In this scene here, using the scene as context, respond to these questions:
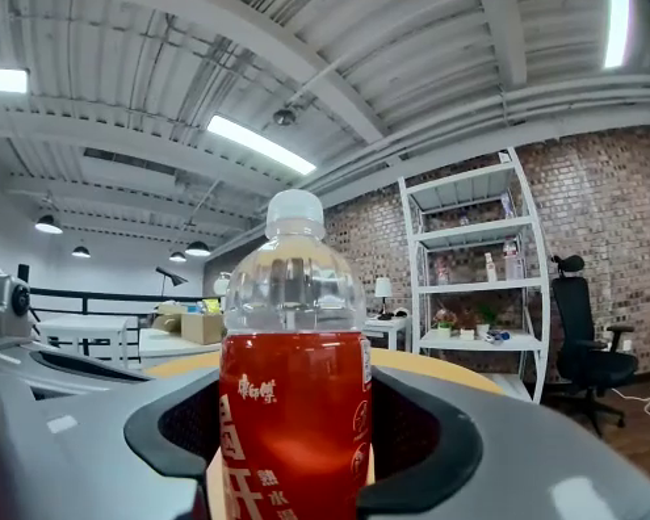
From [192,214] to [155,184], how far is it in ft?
4.12

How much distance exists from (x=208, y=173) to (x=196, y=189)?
0.72m

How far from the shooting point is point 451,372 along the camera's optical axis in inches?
20.49

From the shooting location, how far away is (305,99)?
183.5 centimetres

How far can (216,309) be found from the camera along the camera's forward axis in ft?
3.17

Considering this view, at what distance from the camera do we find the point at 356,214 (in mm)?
2858

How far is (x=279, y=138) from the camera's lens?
7.811 feet

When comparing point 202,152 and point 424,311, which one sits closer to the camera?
point 424,311

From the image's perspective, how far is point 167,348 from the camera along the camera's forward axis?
0.63 m

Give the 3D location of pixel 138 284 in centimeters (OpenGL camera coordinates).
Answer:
(-515.5, -61.6, -408.4)

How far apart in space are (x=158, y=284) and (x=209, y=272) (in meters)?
1.83

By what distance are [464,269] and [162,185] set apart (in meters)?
4.01

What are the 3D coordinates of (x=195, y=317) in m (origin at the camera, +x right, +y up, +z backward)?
(-0.612, -0.269, -0.795)

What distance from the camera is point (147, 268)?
170.47 inches

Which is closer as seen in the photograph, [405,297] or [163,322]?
[163,322]

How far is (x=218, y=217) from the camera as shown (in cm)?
437.0

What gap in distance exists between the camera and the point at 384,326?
156.5cm

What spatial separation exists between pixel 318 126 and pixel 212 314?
246.6 cm

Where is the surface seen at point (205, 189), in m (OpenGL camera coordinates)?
(-2.104, 1.305, -3.090)

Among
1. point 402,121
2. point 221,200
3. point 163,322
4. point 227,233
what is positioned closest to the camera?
point 163,322

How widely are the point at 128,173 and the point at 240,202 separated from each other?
82.56 inches

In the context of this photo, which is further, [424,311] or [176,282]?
[424,311]

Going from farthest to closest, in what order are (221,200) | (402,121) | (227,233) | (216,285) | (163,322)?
1. (227,233)
2. (221,200)
3. (402,121)
4. (216,285)
5. (163,322)
